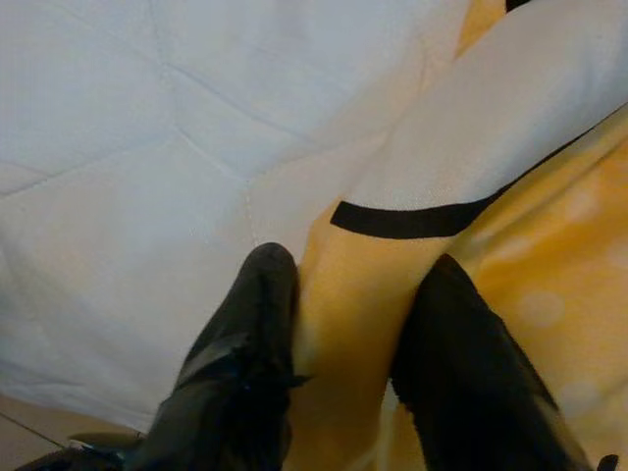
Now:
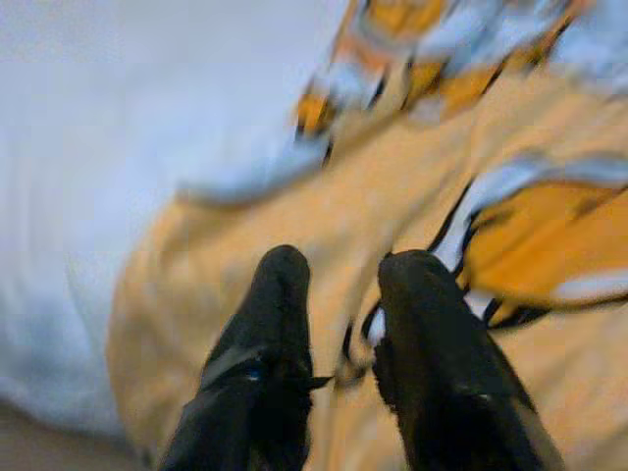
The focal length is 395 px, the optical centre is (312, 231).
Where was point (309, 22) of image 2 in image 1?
out of view
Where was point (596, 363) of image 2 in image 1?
out of view
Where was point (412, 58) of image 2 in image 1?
out of view
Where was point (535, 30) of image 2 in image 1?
out of view
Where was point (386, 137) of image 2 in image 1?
out of view
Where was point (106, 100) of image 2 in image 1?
out of view
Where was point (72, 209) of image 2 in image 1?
out of view
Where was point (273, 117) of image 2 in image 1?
out of view
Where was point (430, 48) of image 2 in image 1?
out of view
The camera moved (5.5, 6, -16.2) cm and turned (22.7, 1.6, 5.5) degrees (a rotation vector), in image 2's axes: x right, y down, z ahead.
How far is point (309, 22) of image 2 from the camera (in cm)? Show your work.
Same point in image 1: out of view, so can't triangulate
Depth by eye ≈ 46.1 cm
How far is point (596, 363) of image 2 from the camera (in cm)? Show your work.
Same point in image 1: out of view, so can't triangulate
Depth by eye ≈ 19.5 cm
